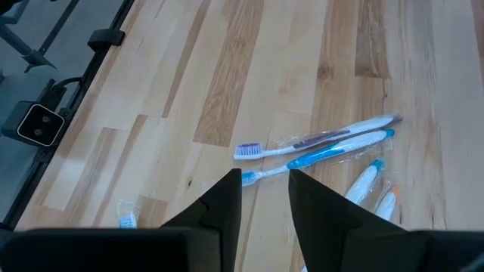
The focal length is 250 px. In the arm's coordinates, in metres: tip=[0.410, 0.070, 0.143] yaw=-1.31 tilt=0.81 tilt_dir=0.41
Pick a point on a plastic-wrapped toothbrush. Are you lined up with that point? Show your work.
Plastic-wrapped toothbrush: at (358, 191)
Spot straight below the gripper: (276, 219)
Error right in the image ≈ 0.082 m
Error up in the image ≈ 0.024 m
Image right, in the arm's axes = (cos(yaw), sin(yaw)) = (cos(-1.31), sin(-1.31)) = (0.258, -0.966)
Image up, in the arm's axes = (-sin(yaw), cos(yaw)) = (0.966, 0.258)
Move = error right × image right + error up × image up = 0.082 × (0.258, -0.966) + 0.024 × (0.966, 0.258) = (0.044, -0.073) m
Goal = tip + move = (0.410, 0.070) + (0.044, -0.073) = (0.454, -0.003) m
Length of the move = √(0.044² + (-0.073)²) = 0.085 m
Lined up (within 0.02 m)? 0.085 ≥ 0.02, so no
